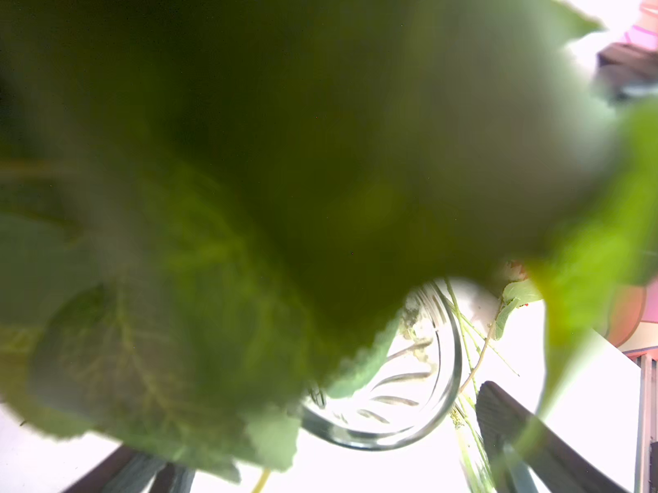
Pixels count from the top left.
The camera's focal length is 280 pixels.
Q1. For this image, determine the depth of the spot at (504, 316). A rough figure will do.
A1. 0.46 metres

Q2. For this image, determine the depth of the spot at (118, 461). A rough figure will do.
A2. 0.07 metres

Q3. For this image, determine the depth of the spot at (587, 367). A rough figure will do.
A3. 0.44 metres

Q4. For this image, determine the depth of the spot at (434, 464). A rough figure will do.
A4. 0.29 metres

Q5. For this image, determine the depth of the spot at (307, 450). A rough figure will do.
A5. 0.27 metres

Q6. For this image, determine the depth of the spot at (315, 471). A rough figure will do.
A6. 0.26 metres

